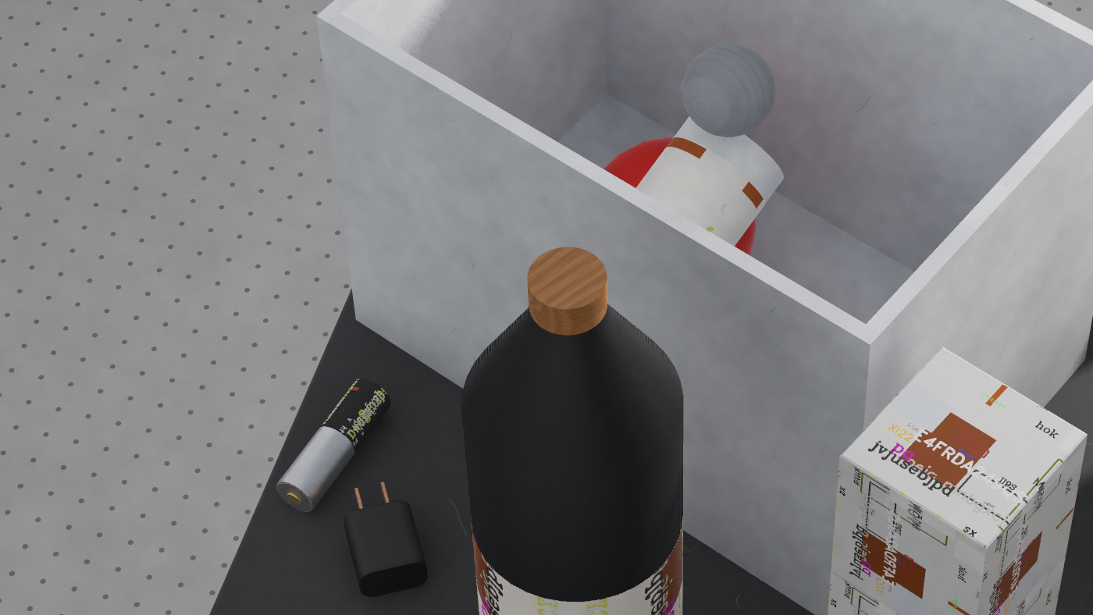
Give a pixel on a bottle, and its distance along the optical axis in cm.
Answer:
(574, 456), 119.3 cm

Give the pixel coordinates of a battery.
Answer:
[333,445]

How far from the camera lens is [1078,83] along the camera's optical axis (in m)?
1.375

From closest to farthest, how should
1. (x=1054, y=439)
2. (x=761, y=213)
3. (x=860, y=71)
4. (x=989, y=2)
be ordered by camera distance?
1. (x=1054, y=439)
2. (x=989, y=2)
3. (x=860, y=71)
4. (x=761, y=213)

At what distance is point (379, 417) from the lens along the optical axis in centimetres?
149.9

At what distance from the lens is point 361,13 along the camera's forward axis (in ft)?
4.569

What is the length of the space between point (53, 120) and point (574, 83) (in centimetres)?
124.2

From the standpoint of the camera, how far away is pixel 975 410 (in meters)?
1.240

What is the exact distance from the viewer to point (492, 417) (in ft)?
3.950

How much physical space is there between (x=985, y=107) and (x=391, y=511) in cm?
33.3

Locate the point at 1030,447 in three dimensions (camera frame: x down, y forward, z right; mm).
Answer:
(55, 1228, 191)

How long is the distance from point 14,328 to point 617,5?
1.157 metres

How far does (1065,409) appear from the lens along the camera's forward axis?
1.503m

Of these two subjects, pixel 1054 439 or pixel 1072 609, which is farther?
pixel 1072 609

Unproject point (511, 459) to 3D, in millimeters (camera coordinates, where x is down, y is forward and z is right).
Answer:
(59, 1201, -13)

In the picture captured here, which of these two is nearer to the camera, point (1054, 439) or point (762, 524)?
point (1054, 439)

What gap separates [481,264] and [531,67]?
0.526 ft

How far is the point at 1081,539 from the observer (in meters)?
1.456

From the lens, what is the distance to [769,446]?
136.2 cm
